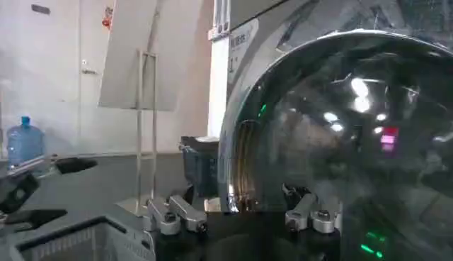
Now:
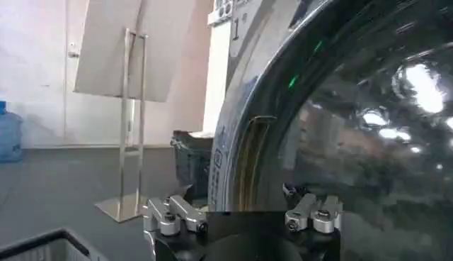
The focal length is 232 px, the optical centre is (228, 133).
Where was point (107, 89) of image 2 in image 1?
[125, 103]
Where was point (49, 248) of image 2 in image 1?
[93, 230]
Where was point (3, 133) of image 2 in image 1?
[29, 145]
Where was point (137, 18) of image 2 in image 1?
[149, 41]
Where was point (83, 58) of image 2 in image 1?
[105, 77]
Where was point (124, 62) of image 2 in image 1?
[139, 78]
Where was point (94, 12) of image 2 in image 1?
[114, 39]
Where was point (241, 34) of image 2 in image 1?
[234, 69]
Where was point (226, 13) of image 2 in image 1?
[225, 30]
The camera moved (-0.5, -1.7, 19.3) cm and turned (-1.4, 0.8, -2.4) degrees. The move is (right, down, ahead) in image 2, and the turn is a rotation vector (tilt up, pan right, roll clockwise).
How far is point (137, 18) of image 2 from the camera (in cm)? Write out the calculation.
Same point in image 1: (149, 41)
Lens distortion: small
Corrected for the turn = (149, 41) rotated by (1.4, -0.8, 2.4) degrees = (149, 31)
Shift in y = 31 - 18 = 13 px
Pixels from centre = 31 - 133 = -102 px
Depth = (focal length * move down - pixels from centre * move ahead) / shift = (232 * (-1.7) - (-102) * 19.3) / 13 = (-394.4 - (-1968.6)) / 13 = 1574.2 / 13 = 121.1 cm
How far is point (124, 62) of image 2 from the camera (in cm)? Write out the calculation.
Same point in image 1: (139, 78)
Lens distortion: small
Corrected for the turn = (139, 78) rotated by (1.4, -0.8, 2.4) degrees = (137, 68)
Shift in x = 137 - 124 = 13 px
Pixels from centre = 137 - 228 = -91 px
Depth = (focal length * move right - pixels from centre * move ahead) / shift = (232 * (-0.5) - (-91) * 19.3) / 13 = (-116 - (-1756.3)) / 13 = 1640.3 / 13 = 126.2 cm
